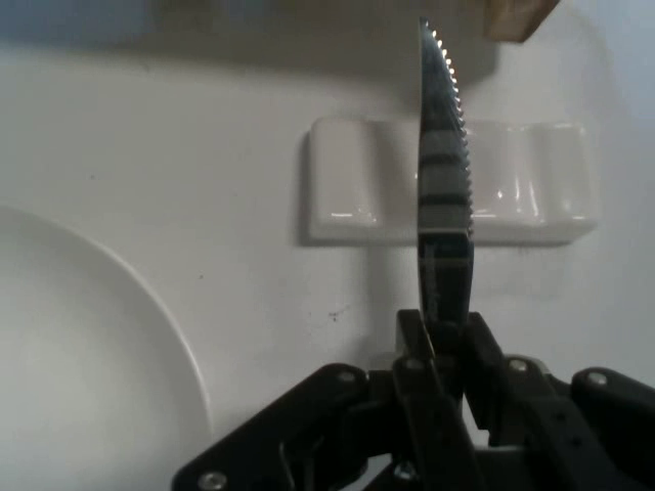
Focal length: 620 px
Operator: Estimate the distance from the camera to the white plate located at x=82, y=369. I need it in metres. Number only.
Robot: 0.207
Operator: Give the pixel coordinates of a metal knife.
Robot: x=443, y=205
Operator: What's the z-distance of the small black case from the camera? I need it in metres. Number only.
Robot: Not found.
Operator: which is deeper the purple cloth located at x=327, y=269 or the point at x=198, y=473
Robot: Not in view.
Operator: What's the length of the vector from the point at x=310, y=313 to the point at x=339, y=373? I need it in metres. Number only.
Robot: 0.085
